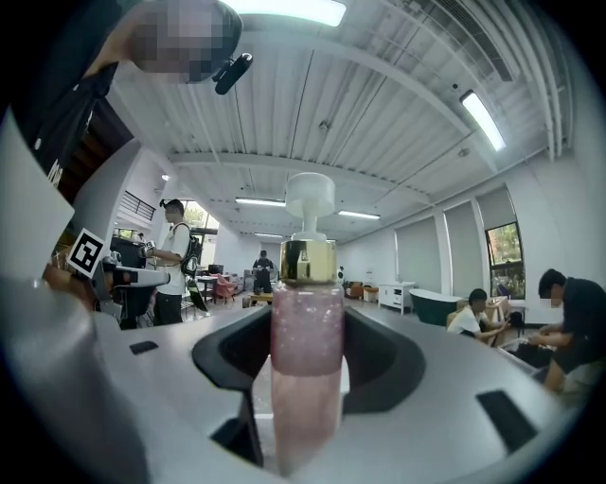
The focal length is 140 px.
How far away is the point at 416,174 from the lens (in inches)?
80.71

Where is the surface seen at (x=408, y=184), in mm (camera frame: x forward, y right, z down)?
(2539, 2144, -1169)

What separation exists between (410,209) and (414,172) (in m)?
1.666

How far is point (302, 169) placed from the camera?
2153 mm

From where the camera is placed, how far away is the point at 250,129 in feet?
5.194

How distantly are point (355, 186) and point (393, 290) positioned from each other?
2998 millimetres

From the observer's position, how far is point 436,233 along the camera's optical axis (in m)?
2.908

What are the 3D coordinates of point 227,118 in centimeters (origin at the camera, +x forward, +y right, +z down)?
(135.5, -100.1, -154.7)

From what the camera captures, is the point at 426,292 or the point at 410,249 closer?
the point at 426,292

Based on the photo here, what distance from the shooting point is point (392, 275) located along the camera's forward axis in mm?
4151

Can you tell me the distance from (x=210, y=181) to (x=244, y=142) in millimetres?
1499

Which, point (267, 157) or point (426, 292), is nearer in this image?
point (267, 157)

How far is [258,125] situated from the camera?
151.7 centimetres

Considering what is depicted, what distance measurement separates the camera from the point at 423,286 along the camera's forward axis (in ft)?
10.201

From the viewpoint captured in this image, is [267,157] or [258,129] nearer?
[258,129]

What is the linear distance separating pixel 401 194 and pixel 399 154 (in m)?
1.038

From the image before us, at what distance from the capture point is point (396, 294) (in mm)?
3434
